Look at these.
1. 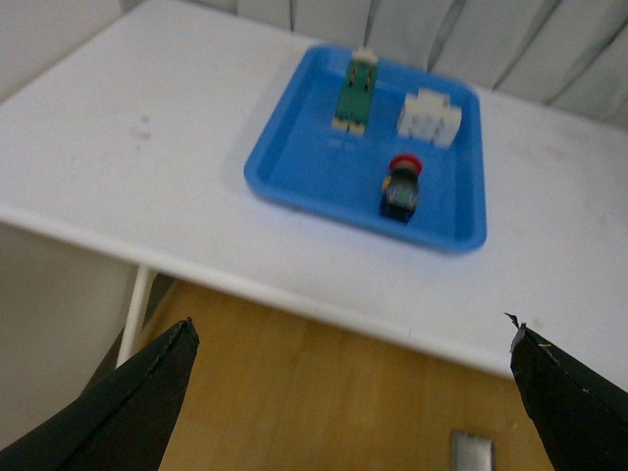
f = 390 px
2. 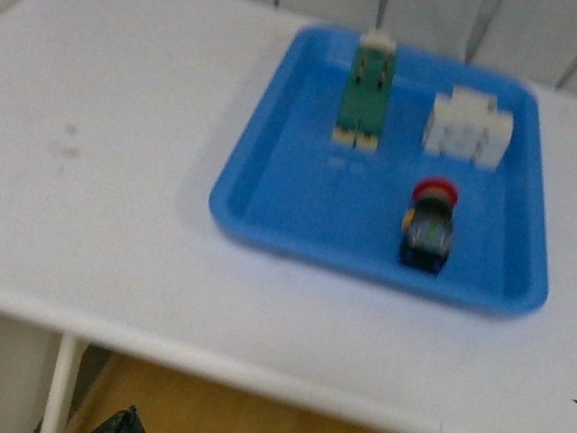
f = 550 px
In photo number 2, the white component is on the right.
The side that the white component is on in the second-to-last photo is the right.
